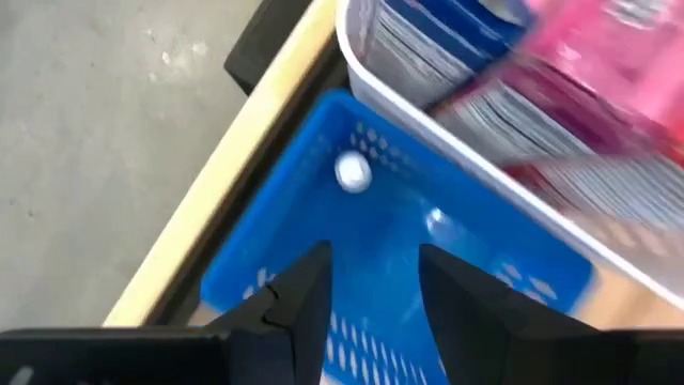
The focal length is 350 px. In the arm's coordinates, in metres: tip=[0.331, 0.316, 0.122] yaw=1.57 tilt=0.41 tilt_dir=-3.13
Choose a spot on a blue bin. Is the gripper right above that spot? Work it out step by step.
Blue bin: at (369, 251)
Where the gripper would land: (363, 237)
Gap right in the image ≈ 0.003 m
Gap up in the image ≈ -0.008 m
Image right, in the arm's axes = (cos(yaw), sin(yaw)) = (cos(1.57), sin(1.57)) = (0.001, 1.000)
Image up, in the arm's axes = (-sin(yaw), cos(yaw)) = (-1.000, 0.001)
Move = gap right * image right + gap up * image up = 0.003 * (0.001, 1.000) + (-0.008) * (-1.000, 0.001) = (0.008, 0.003) m
New position = tip + move = (0.331, 0.316) + (0.008, 0.003) = (0.339, 0.319) m
Length of the move = sqrt(0.008^2 + 0.003^2) = 0.009 m
Lined up (within 0.02 m)? 0.009 < 0.02, so yes
